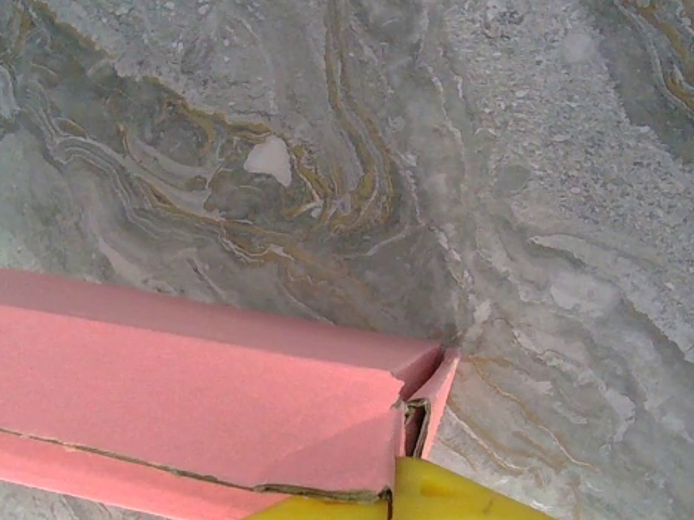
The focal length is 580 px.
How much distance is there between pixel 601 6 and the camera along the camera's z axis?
0.700 ft

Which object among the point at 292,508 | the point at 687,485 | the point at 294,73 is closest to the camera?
the point at 292,508

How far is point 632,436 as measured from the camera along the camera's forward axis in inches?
8.06

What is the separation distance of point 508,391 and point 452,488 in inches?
5.70

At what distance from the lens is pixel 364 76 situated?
234 mm

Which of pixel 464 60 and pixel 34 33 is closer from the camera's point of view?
pixel 464 60

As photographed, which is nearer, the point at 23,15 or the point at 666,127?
the point at 666,127

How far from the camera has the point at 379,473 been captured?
0.08 m

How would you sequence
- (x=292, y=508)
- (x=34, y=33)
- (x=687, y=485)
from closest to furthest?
(x=292, y=508)
(x=687, y=485)
(x=34, y=33)

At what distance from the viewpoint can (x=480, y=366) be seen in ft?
0.72

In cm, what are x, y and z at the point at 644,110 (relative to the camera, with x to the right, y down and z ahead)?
(11.0, -5.5, 20.8)

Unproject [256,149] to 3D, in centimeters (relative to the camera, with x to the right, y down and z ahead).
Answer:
(-3.7, -4.6, 24.3)

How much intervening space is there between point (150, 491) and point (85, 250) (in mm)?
186

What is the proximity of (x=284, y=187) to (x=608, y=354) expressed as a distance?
141 mm

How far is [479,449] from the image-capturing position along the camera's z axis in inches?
8.56

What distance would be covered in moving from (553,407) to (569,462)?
0.83 inches

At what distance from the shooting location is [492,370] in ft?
0.71

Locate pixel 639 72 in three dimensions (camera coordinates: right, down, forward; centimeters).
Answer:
(10.8, -7.0, 20.9)

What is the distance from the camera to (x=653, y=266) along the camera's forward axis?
20.5 cm

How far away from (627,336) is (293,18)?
18.2cm

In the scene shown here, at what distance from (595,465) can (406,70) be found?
0.17 m

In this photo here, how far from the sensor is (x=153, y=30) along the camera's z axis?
0.26m

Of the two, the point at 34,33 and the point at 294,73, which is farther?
the point at 34,33
